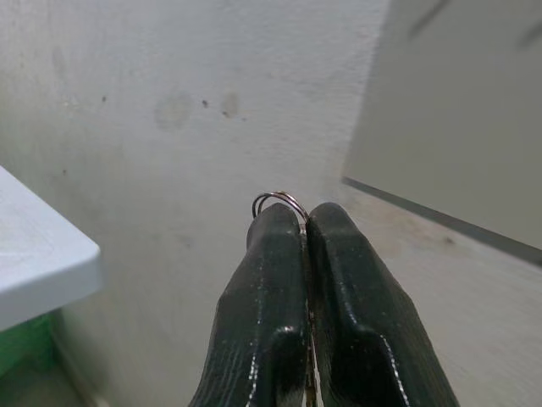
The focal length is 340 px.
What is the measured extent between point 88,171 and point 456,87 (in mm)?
602

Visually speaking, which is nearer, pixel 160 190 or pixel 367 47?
pixel 367 47

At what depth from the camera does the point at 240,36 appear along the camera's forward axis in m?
0.33

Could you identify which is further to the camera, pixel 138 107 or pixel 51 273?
pixel 138 107

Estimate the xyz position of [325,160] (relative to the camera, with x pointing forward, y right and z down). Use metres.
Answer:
(0.291, 0.046, -0.033)

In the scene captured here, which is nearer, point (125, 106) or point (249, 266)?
point (249, 266)

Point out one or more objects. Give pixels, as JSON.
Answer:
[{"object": "thin metal key ring", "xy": [293, 202]}]

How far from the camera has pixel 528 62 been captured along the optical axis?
0.625ft

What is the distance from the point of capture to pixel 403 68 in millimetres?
234

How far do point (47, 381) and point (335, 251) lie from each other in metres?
1.15

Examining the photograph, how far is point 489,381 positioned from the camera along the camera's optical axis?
0.799 feet

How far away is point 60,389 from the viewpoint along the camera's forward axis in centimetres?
90.6

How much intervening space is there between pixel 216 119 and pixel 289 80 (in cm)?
10.3

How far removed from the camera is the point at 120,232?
0.58 m

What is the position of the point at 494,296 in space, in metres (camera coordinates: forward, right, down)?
(0.229, 0.149, 0.065)

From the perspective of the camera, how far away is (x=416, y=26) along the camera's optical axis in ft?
0.73

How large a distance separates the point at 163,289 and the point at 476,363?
0.42 m

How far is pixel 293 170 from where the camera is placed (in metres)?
0.32
